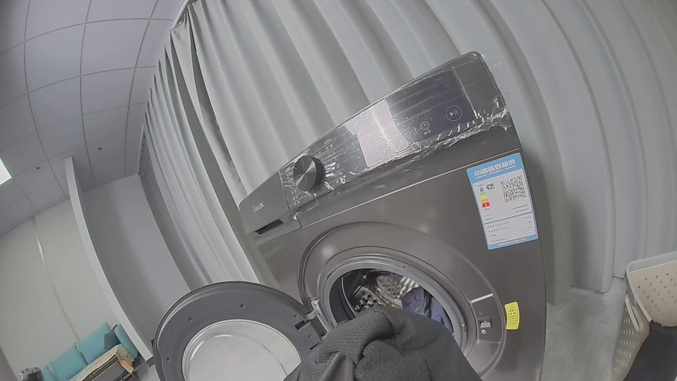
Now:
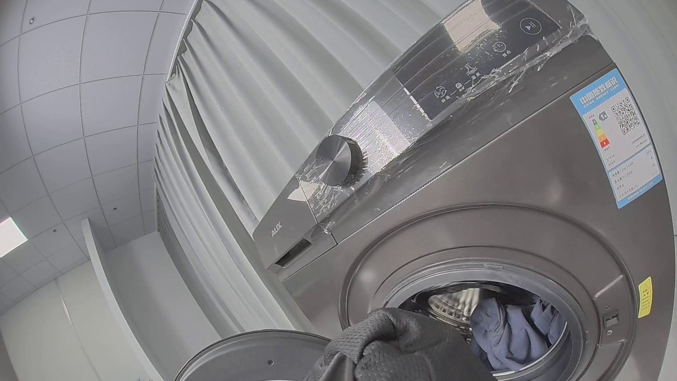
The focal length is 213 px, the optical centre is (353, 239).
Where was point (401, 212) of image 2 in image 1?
[344, 217]
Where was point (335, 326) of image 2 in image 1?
[294, 285]
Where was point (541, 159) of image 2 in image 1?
[435, 205]
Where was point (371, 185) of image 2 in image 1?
[327, 196]
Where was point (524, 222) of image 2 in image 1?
[419, 241]
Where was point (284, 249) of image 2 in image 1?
[263, 222]
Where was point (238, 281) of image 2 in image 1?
[215, 236]
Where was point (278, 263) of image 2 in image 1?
[257, 231]
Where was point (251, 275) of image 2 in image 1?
[228, 232]
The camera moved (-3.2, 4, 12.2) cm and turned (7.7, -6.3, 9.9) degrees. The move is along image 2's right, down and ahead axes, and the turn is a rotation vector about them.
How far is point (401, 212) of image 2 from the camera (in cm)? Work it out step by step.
Match in image 1: (344, 217)
Lens distortion: small
With the camera's turn undone = (344, 217) rotated by (-7.7, 6.3, -9.9) degrees = (366, 245)
Disparity in x = 366 - 401 = -35 px
Pixels from centre = 366 - 353 = 13 px
Depth = (focal length × move right - pixels from centre × move ahead) / disparity = (213 × (-3.2) - 13 × 12.2) / (-35) = (-681.6 - 158.6) / (-35) = -840.2 / (-35) = 24.0 cm
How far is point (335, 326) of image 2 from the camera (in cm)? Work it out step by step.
Match in image 1: (294, 285)
Lens distortion: small
With the camera's turn undone = (294, 285) rotated by (-7.7, 6.3, -9.9) degrees = (328, 322)
Disparity in x = 328 - 335 = -7 px, too small to triangulate
Depth ≈ 39.7 cm
